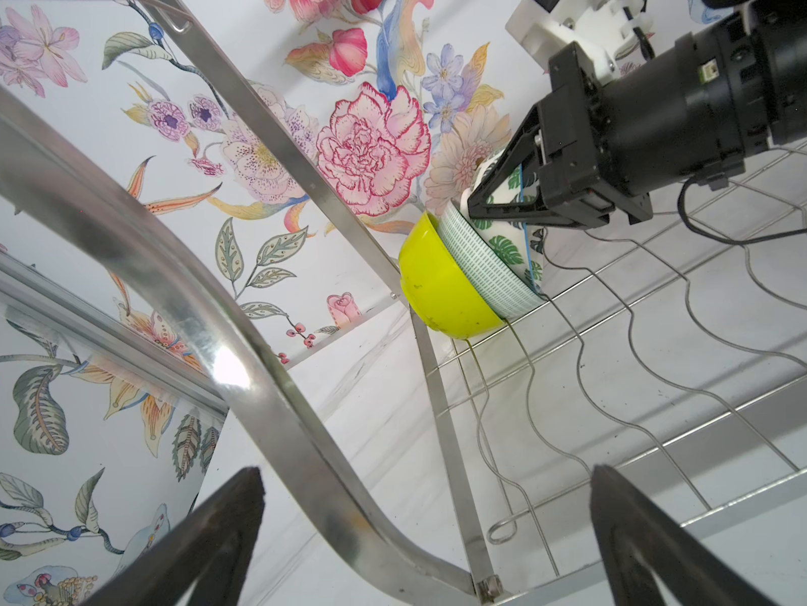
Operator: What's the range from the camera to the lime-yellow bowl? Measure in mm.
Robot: 250
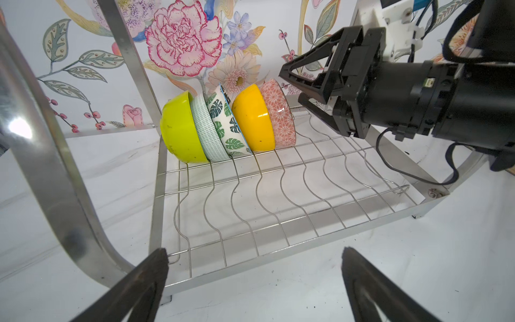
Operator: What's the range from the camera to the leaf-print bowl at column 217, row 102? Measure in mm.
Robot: 259
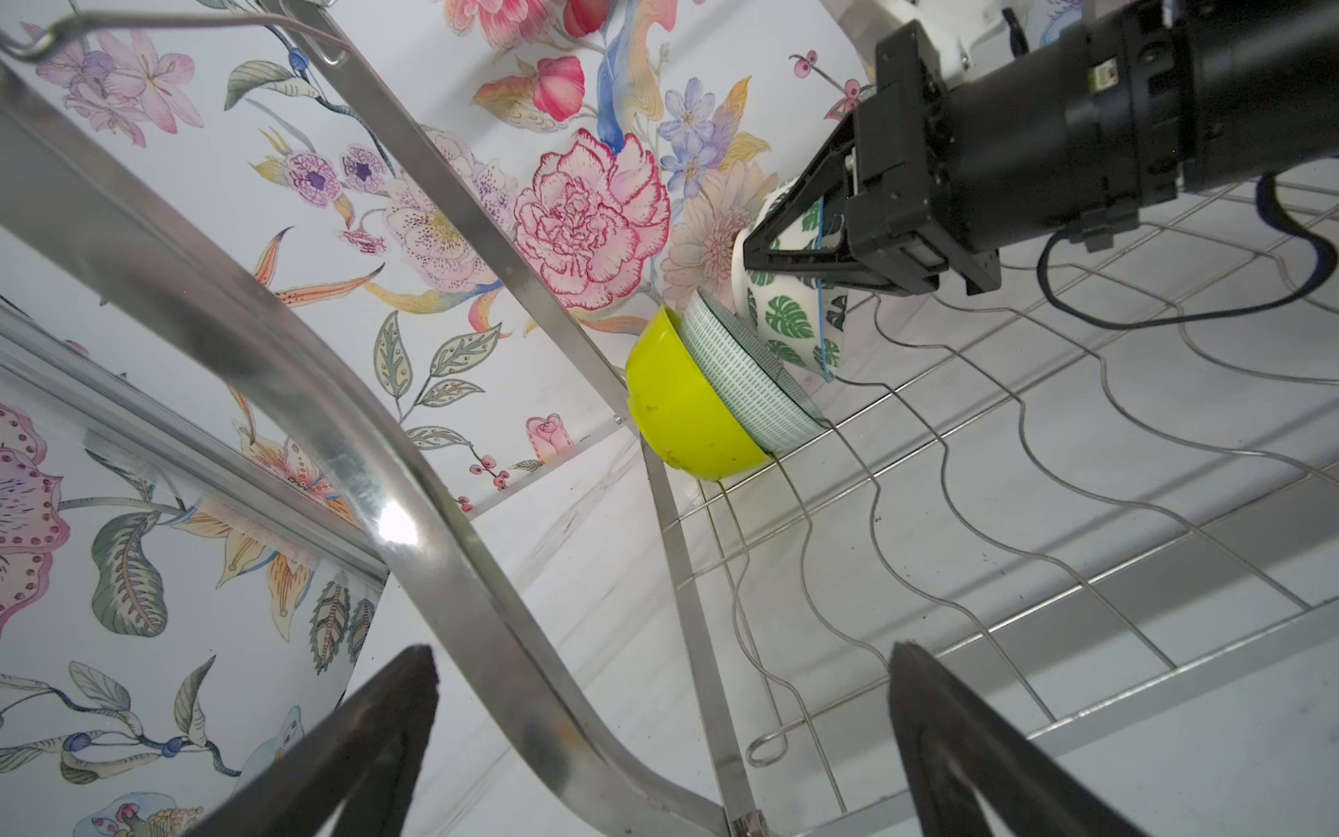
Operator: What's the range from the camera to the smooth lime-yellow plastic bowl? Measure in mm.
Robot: 252
